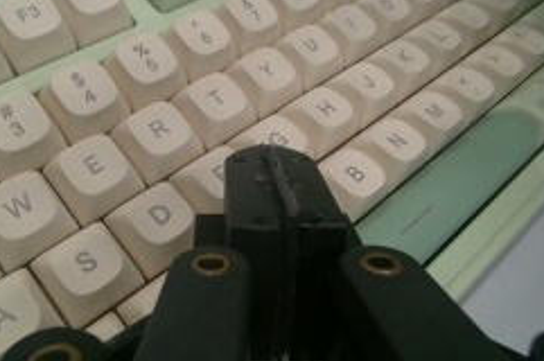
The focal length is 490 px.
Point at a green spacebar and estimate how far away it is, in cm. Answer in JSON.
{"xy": [425, 210], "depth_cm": 12.1}
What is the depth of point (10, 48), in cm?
12.3
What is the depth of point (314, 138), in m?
0.128
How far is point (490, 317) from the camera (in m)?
0.138
